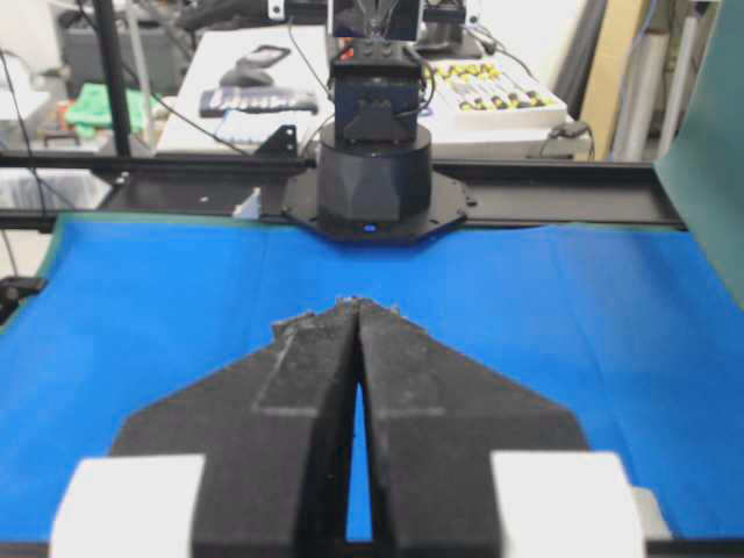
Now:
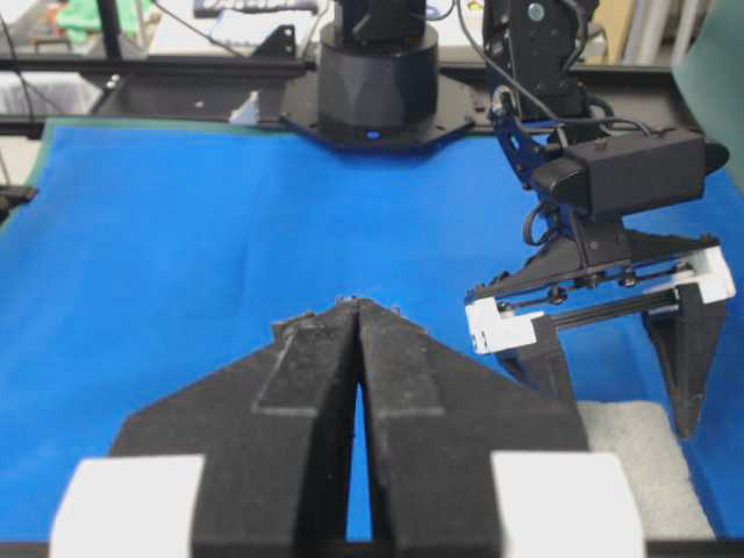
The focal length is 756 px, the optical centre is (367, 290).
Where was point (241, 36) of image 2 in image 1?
[244, 135]
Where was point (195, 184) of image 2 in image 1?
[199, 275]
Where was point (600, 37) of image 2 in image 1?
[586, 134]
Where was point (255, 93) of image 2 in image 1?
[257, 189]
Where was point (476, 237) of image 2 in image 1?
[469, 326]
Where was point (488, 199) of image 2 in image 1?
[481, 289]
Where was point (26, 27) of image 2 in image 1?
[35, 122]
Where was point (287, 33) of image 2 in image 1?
[289, 132]
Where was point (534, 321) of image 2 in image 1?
hidden
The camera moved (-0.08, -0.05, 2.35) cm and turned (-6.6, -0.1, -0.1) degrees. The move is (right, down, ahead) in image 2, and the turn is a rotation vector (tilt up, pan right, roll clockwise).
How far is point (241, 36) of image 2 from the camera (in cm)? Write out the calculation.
In image 1: (244, 135)
Lens distortion: small
Without the rotation = (244, 135) rotated by (6.6, 0.1, 0.1) degrees = (242, 41)
Shift in y = 41 - 36 = 5 px, too small to triangulate
Depth ~ 109.5 cm
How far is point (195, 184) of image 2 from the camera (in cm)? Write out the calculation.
In image 1: (199, 275)
Lens distortion: small
Without the rotation = (199, 275) rotated by (6.6, 0.1, 0.1) degrees = (199, 187)
Shift in x = 199 - 195 = 4 px, too small to triangulate
Depth ~ 71.2 cm
